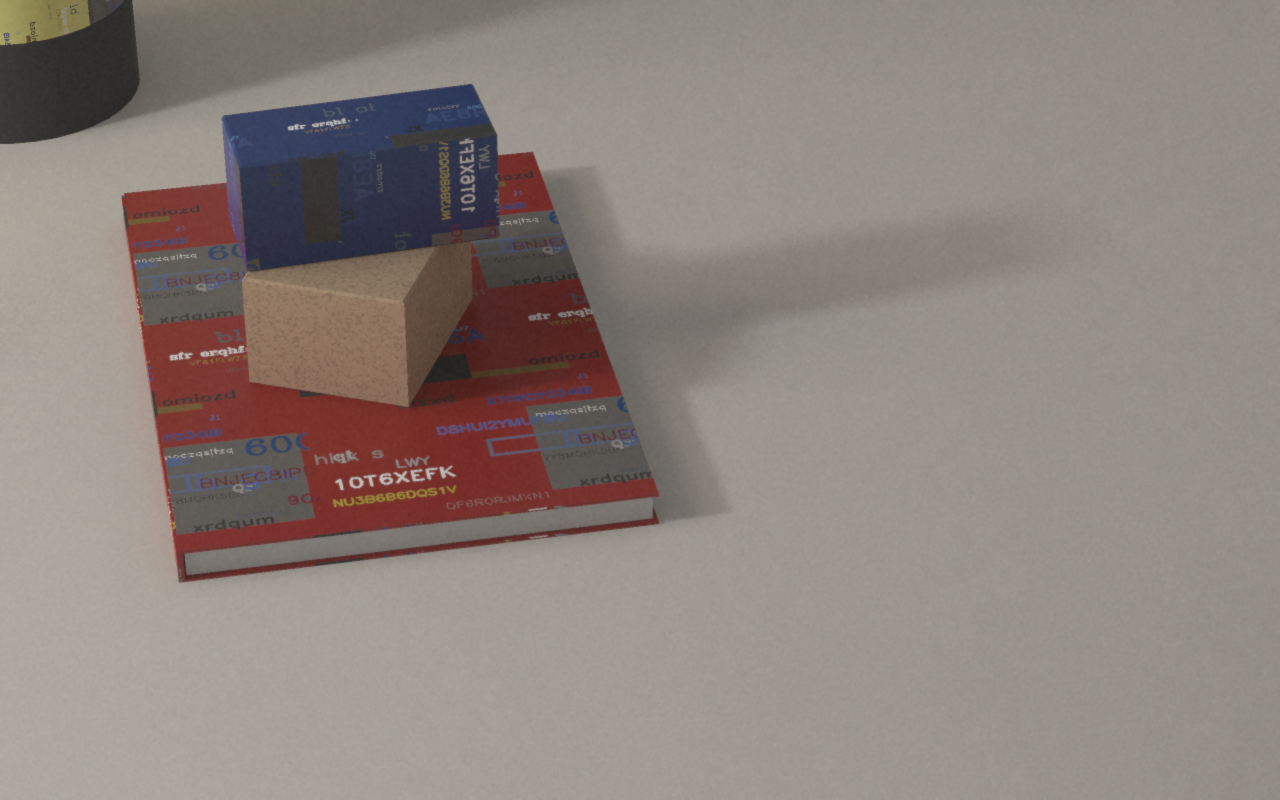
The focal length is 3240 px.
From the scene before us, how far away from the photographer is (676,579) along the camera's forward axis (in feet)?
3.129

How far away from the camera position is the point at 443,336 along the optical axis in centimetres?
103.2

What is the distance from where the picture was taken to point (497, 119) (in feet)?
3.881

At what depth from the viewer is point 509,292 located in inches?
41.87

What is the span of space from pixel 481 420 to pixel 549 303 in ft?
0.231

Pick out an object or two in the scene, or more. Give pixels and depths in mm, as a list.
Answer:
- box [361, 176]: 991 mm

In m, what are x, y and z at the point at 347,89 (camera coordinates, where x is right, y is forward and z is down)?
(-0.109, 1.202, -0.115)

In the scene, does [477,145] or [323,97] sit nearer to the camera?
[477,145]

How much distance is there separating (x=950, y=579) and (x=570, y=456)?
122 millimetres

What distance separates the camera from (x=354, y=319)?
3.259 feet

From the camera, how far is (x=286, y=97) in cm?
119.6

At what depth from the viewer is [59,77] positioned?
1.159m

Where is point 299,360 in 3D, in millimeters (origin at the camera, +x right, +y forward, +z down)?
(-106, 1008, -12)

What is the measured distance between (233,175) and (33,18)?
183 mm

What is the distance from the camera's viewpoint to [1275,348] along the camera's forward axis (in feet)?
3.470

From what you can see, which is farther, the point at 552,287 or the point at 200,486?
the point at 552,287

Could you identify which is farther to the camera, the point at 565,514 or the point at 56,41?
the point at 56,41
